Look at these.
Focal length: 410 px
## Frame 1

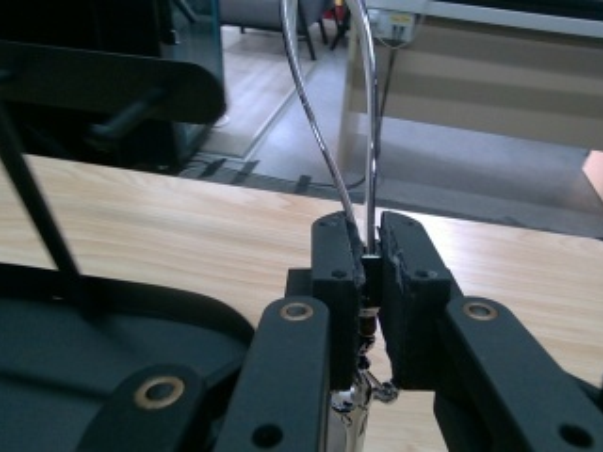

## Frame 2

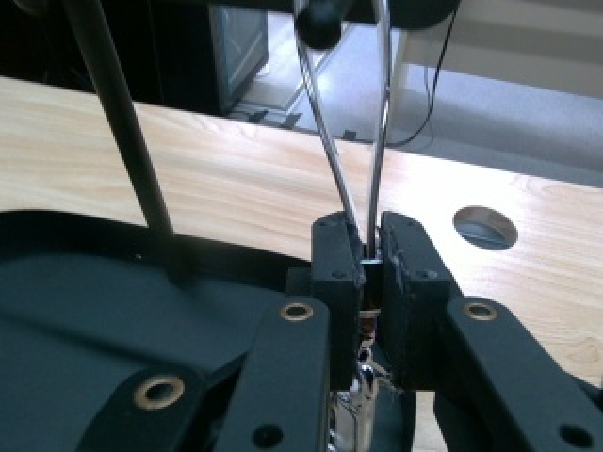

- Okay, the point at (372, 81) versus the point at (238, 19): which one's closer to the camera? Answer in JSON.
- {"answer": "point at (238, 19)"}
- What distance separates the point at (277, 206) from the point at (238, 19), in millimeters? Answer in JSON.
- {"answer_mm": 1518}
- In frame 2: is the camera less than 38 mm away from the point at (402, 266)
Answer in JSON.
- {"answer": false}
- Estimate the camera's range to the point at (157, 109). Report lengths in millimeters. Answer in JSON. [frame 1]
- {"answer_mm": 169}
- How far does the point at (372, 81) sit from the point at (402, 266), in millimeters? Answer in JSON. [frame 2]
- {"answer_mm": 2121}
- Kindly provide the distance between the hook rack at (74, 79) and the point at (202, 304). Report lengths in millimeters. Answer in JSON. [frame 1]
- {"answer_mm": 160}
